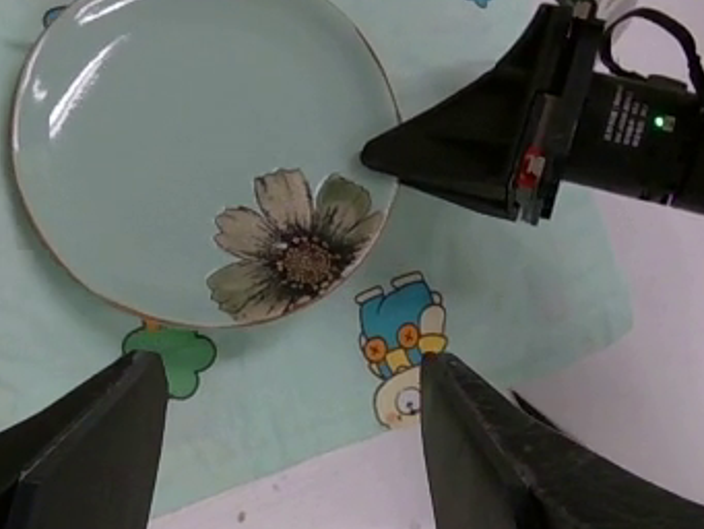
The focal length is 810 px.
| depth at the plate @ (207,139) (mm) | 448 |
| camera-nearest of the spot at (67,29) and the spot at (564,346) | spot at (67,29) |
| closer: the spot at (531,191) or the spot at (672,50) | spot at (531,191) |
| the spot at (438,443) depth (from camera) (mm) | 127 |
